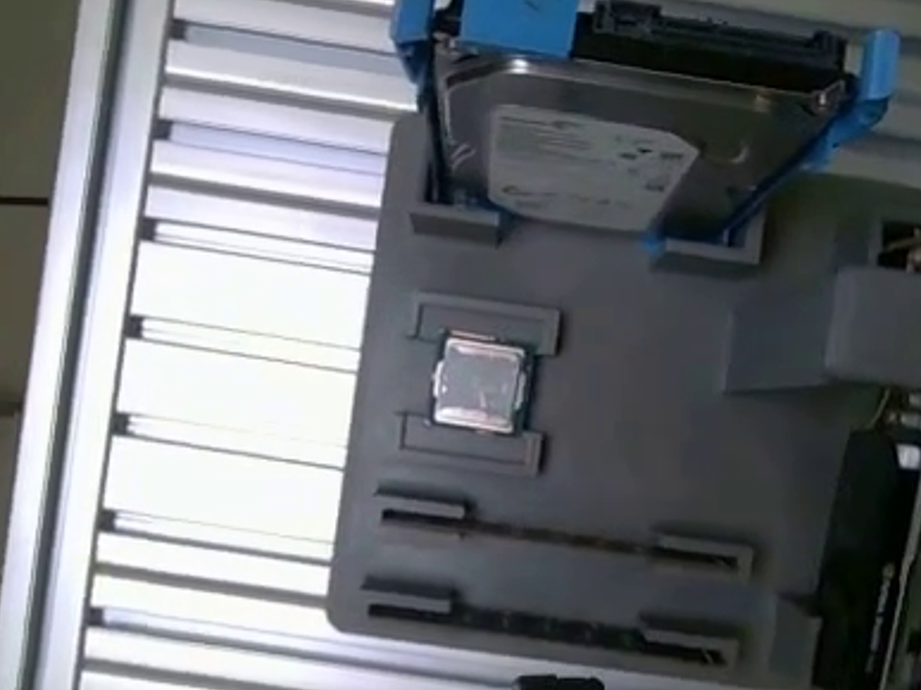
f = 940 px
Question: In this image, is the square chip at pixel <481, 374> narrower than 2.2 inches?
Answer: yes

